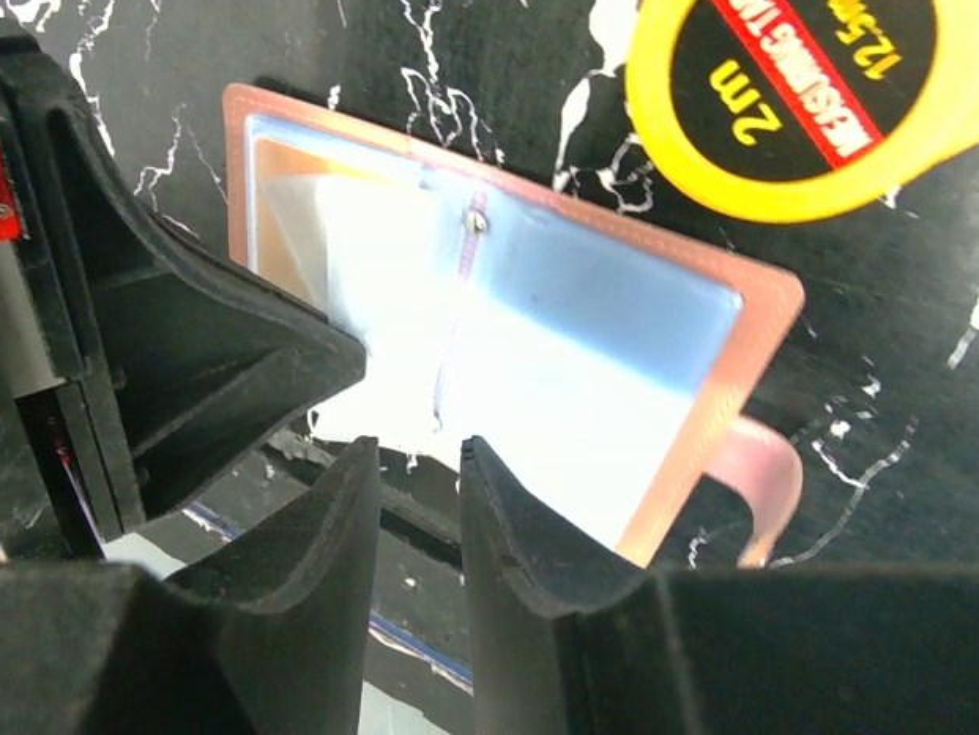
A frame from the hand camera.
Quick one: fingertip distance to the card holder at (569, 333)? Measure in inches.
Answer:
roughly 2.3 in
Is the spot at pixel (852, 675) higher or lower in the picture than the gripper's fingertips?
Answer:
lower
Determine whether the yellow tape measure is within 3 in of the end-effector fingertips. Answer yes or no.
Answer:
no
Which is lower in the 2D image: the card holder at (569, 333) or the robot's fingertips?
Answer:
the robot's fingertips
